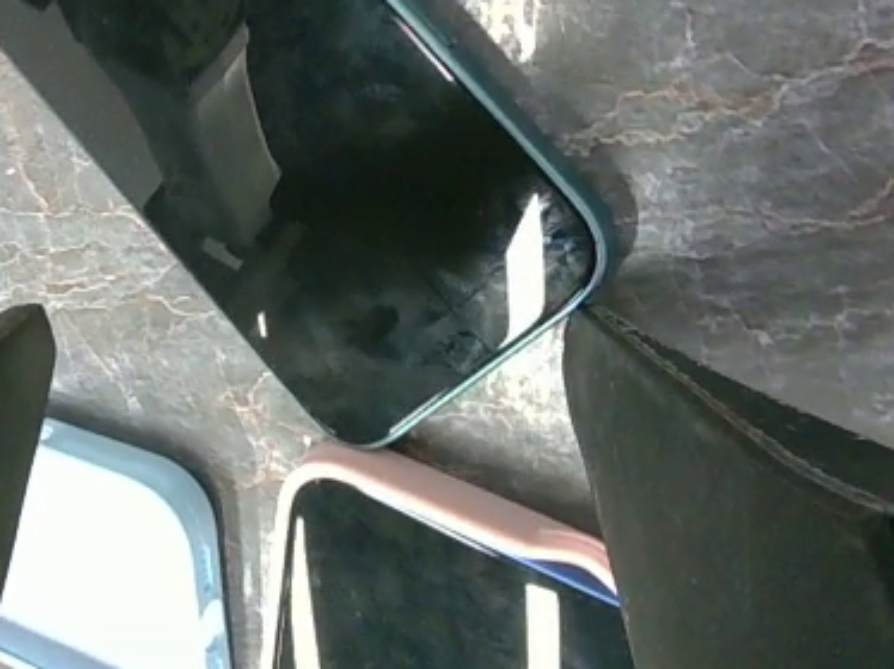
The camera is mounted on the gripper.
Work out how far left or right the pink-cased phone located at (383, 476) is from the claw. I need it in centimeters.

It comes to 1.4cm right.

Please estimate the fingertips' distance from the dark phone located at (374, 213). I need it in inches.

That's about 0.9in.

